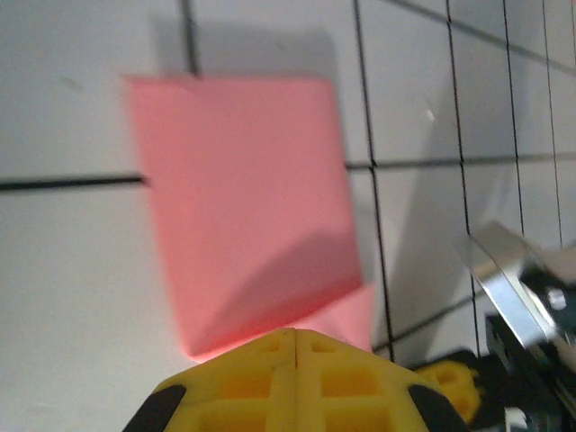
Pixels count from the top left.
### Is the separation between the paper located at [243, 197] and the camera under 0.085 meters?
no

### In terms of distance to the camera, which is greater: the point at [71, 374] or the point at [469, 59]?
the point at [469, 59]

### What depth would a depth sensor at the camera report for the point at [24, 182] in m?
approximately 0.103 meters

